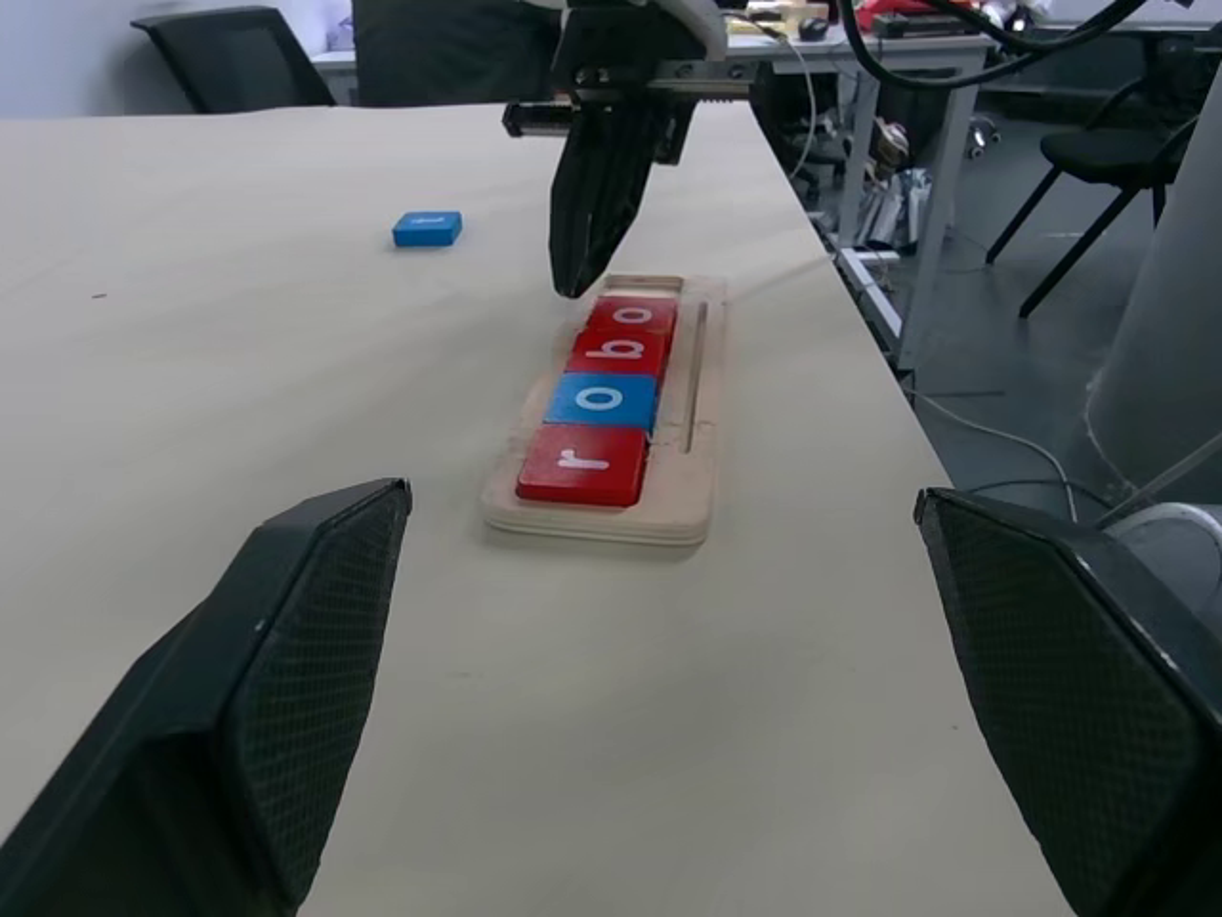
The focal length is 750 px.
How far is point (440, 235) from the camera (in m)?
0.367
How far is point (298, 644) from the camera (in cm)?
6.6
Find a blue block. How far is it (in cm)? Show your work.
Pixel: (596, 400)
Edge pixels: (554, 396), (655, 403)
Apparent size = √((655 − 554)² + (403 − 396)²) = 101 px
True size ≈ 3.1 cm
Depth = focal length × true size / apparent size = 750 × 3.1 / 101 = 23.0 cm
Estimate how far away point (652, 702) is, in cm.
14.6
